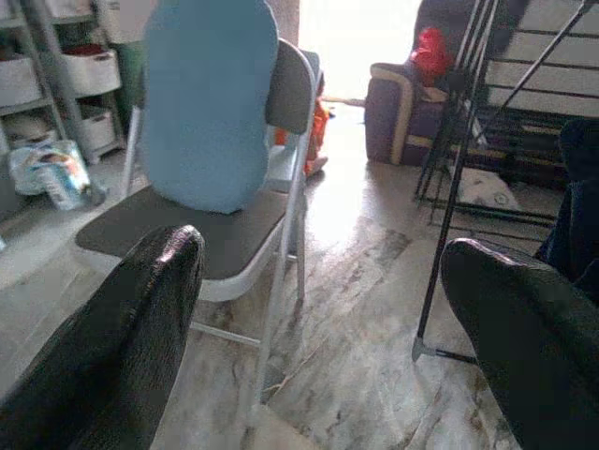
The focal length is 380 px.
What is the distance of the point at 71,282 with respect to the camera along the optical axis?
115.9 cm

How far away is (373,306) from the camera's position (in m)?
1.147

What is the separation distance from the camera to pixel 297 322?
1.075 metres

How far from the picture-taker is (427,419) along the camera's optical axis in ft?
2.836

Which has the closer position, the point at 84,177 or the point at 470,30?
the point at 470,30

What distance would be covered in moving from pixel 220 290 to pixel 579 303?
62.0 cm

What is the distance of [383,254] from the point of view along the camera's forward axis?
1.357 meters

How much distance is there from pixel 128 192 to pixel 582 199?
2.832 feet

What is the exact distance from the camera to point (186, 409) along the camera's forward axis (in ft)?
2.797

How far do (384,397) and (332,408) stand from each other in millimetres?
128

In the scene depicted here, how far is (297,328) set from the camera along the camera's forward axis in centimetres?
105.9

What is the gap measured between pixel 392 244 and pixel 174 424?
0.917m

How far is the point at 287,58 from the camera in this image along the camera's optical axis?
78.0 centimetres

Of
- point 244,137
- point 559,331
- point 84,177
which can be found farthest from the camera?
point 84,177

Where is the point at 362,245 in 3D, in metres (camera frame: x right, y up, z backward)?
(0.220, -0.079, -1.397)

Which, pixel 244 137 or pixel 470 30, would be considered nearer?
pixel 244 137

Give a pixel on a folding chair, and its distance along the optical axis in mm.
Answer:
(234, 215), 818 mm

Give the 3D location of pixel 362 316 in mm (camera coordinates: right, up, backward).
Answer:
(175, -271, -1112)
